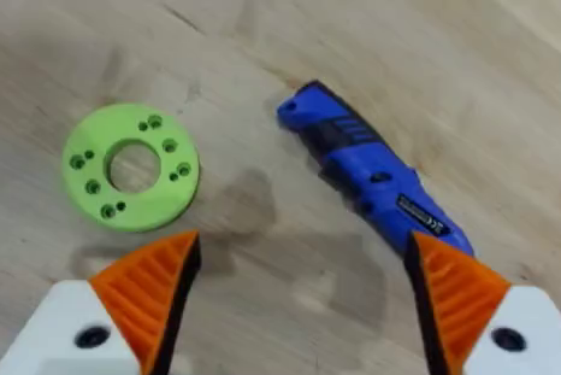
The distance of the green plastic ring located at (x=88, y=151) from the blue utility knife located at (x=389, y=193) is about 0.216 meters.
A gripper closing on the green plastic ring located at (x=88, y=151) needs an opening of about 0.091 meters.
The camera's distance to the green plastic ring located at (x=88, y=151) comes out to 0.302 meters.
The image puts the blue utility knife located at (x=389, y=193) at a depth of 0.330 meters.
